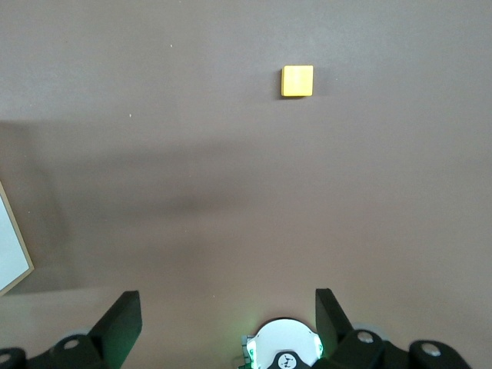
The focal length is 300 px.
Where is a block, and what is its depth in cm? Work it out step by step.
Location: (297, 81)
Edge pixels: (280, 81), (313, 81)
Span in the image = 313 - 280 = 33 px
Physical span ~ 5.6 cm
Distance from the camera = focal length * physical span / span in the image = 300 * 5.6 / 33 = 50.9 cm
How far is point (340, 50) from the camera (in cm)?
53.0
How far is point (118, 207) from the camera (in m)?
0.64
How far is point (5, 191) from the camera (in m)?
0.63
